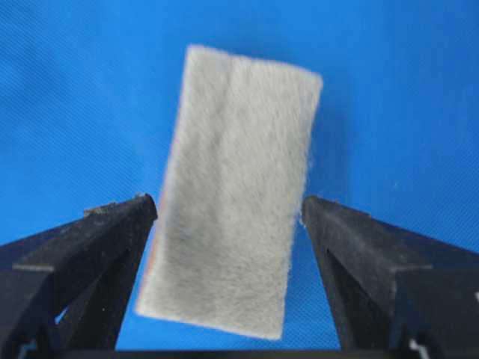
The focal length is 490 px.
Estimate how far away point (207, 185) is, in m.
0.19
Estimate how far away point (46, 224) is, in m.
0.21
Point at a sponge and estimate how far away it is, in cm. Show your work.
Location: (232, 194)
Edge pixels: (207, 326), (259, 59)
Apparent size = sqrt((259 - 207)**2 + (326 - 59)**2) = 272 px
Physical size ~ 10.8 cm
Depth = focal length * physical size / apparent size = 490 * 10.8 / 272 = 19.5 cm
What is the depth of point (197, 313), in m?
0.18
